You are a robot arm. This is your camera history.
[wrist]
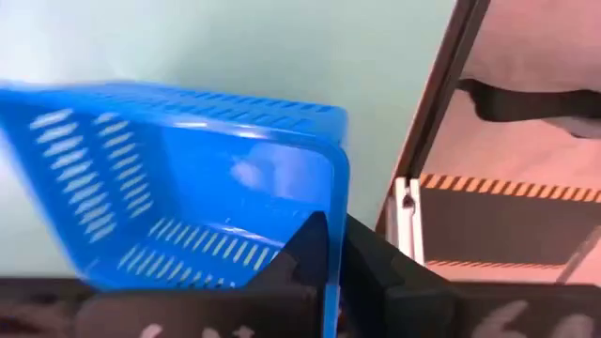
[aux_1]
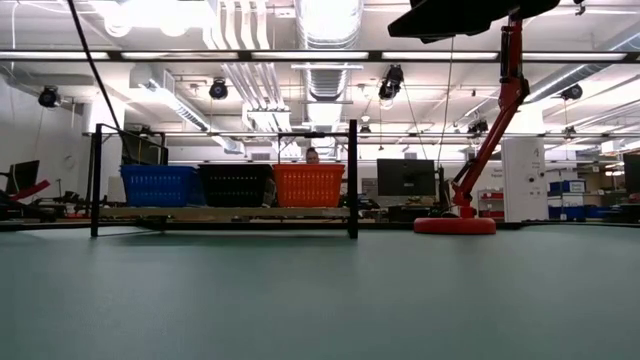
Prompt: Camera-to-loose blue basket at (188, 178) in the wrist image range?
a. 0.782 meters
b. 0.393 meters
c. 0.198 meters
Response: c

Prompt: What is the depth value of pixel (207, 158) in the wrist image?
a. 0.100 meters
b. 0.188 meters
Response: b

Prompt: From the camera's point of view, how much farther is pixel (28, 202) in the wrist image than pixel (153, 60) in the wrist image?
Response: 0.027 meters

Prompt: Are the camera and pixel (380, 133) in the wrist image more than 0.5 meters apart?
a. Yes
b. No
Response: b

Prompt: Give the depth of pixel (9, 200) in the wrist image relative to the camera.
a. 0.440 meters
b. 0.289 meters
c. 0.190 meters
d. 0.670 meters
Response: c

